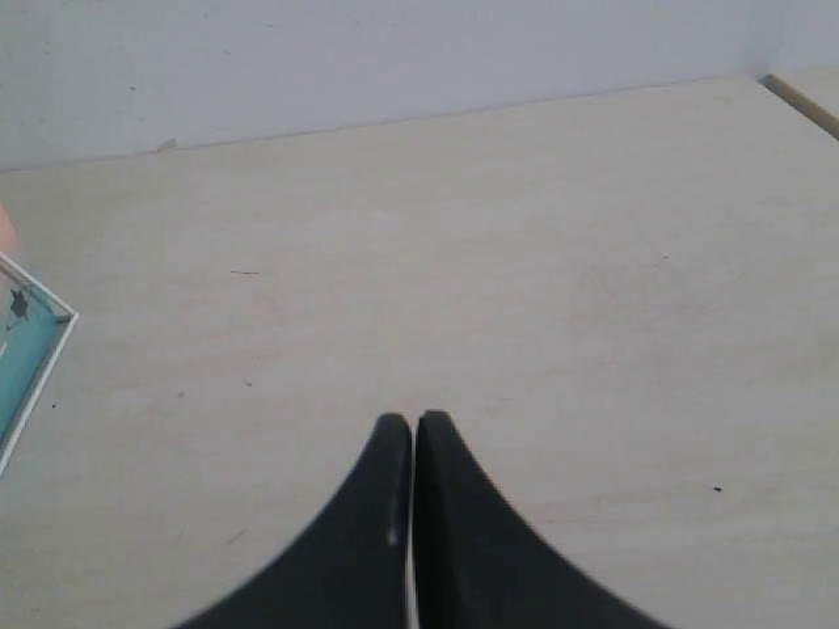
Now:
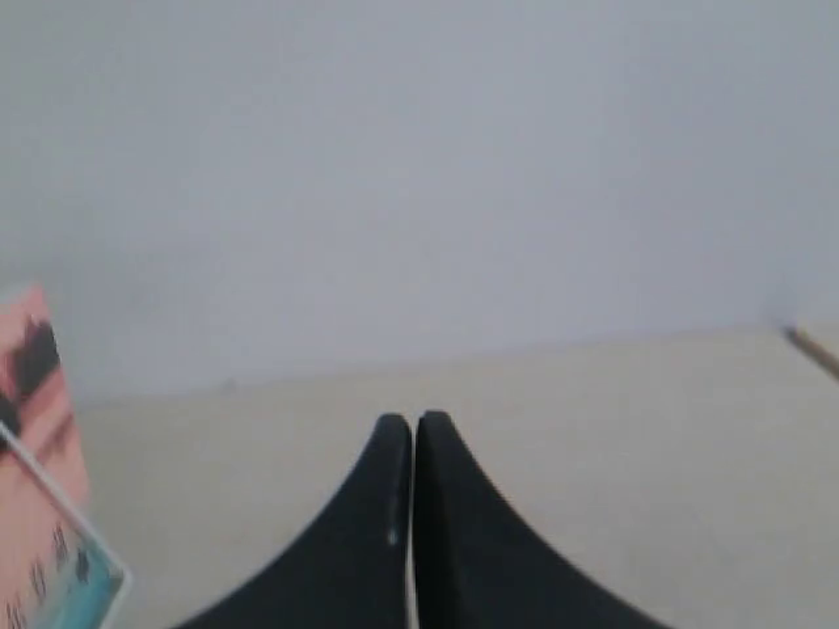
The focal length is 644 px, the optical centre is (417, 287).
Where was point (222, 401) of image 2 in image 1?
[161, 155]
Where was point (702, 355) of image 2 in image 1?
[671, 105]
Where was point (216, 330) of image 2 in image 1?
[144, 73]
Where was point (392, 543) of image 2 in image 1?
on the gripper
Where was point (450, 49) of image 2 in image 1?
out of view
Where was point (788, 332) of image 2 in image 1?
[763, 80]
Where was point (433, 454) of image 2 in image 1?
on the gripper
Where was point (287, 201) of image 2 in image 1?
out of view
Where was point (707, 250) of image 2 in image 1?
out of view
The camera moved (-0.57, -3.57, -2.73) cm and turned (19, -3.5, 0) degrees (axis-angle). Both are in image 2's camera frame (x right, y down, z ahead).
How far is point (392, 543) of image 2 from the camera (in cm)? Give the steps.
Same point in image 1: it moves with the camera, so can't triangulate
Depth by eye ≈ 7.5 cm
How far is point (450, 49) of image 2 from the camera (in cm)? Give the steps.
Same point in image 1: out of view, so can't triangulate
Depth by eye ≈ 60.1 cm
